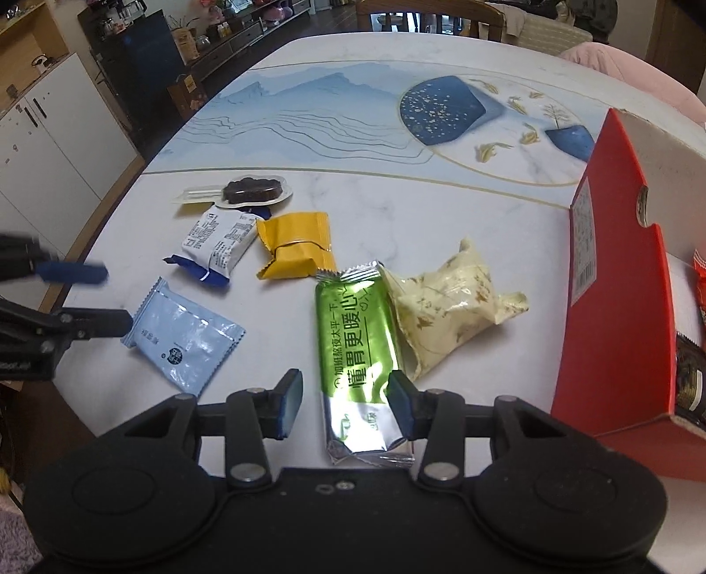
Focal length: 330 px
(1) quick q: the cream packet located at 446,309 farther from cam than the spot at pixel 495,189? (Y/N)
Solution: N.
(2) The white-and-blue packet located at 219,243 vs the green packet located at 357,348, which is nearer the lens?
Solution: The green packet is closer to the camera.
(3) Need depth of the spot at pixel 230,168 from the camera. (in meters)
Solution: Its depth is about 0.316 m.
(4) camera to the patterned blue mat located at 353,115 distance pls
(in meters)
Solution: About 0.332 m from the camera.
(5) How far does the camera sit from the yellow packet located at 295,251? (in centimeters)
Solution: About 22.1 cm from the camera.
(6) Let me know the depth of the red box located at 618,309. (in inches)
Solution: That's 4.6 in.
